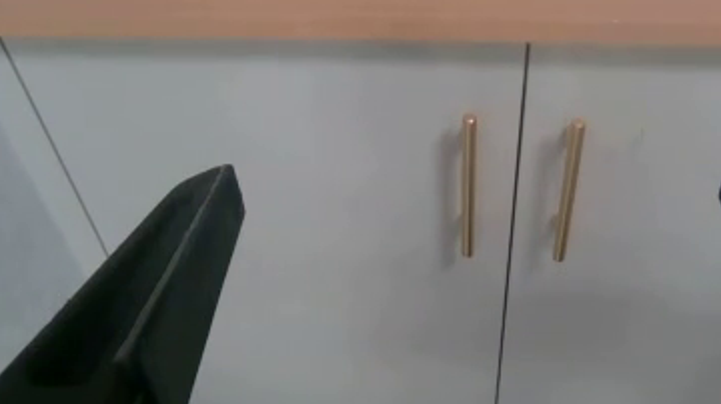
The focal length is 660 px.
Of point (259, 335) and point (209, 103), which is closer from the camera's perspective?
point (209, 103)

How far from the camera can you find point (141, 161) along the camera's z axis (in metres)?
0.538

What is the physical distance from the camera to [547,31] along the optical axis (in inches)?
15.55

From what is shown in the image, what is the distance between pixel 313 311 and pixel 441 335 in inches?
5.03

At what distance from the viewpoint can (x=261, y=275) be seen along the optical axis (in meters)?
0.613

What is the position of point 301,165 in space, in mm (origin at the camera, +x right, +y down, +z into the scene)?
(-45, -28, 512)

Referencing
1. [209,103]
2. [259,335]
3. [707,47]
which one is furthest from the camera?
[259,335]

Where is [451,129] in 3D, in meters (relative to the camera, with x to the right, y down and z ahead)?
(0.066, -0.052, 0.465)

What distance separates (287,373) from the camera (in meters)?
0.722

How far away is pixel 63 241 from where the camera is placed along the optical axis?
62.0cm

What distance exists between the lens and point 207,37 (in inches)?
17.24

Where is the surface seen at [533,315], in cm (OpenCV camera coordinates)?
(16.2, 10.7, 59.4)

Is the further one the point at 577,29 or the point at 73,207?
the point at 73,207

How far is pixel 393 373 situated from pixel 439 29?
41.1 cm

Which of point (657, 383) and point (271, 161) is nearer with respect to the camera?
point (271, 161)

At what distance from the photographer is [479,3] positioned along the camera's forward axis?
0.421 metres

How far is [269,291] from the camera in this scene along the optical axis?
627mm

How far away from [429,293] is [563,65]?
10.25 inches

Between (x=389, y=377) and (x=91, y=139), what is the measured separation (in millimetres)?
378

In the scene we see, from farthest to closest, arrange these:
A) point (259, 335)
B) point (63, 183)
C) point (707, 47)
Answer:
point (259, 335)
point (63, 183)
point (707, 47)

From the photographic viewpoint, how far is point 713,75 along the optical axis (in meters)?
0.400

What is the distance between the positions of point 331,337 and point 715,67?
435mm

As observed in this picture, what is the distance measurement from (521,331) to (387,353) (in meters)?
0.143
